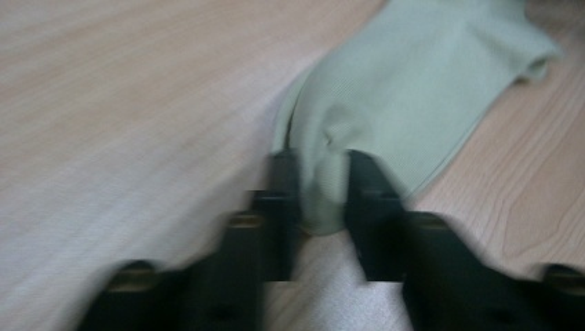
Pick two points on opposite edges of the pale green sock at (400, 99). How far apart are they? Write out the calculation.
Real span ≈ 7.5 cm
Edge pixels: (350, 38), (450, 158)
Span in pixels = √((450 − 350)² + (158 − 38)²) = 156 px
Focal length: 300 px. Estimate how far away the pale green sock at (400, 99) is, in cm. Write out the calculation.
Distance = focal length × real span / span in pixels = 300 × 7.5 / 156 = 14.4 cm
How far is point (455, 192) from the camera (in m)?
0.139
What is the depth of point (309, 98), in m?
0.119
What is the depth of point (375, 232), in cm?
7.6
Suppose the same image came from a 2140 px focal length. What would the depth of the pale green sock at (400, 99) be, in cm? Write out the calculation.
Distance = focal length × real span / span in pixels = 2140 × 7.5 / 156 = 102.9 cm
